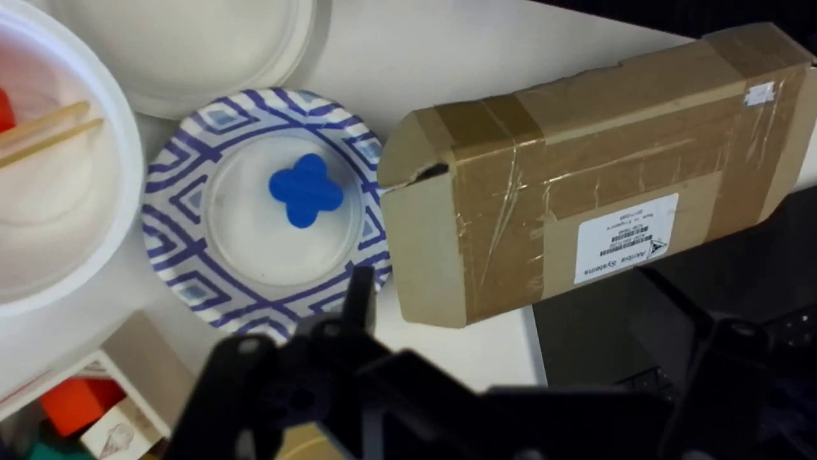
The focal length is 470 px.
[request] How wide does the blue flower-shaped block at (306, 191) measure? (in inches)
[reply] roughly 1.2 inches
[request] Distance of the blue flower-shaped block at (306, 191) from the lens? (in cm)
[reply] The blue flower-shaped block at (306, 191) sits about 27.8 centimeters away.
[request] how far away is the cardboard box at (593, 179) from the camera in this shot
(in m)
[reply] It's about 0.282 meters away.
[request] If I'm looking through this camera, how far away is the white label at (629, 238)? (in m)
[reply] It's 0.319 meters away.
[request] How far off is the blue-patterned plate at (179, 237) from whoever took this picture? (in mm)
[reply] Somewhere near 277 millimeters.
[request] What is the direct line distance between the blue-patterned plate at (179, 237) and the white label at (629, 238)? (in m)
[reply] I get 0.288 meters.
